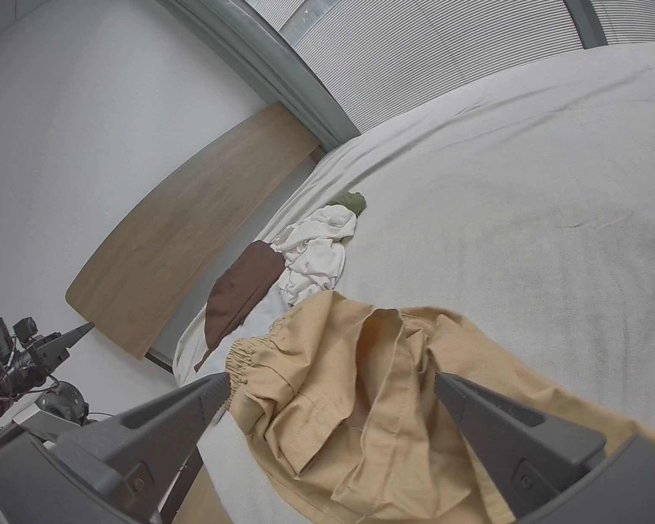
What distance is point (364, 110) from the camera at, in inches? 44.7 in
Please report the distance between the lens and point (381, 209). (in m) 0.432 m
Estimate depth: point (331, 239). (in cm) 42.4 cm
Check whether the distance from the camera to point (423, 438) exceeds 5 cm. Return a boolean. True
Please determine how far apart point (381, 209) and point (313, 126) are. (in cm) 110.7 cm
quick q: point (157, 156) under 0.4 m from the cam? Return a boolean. False
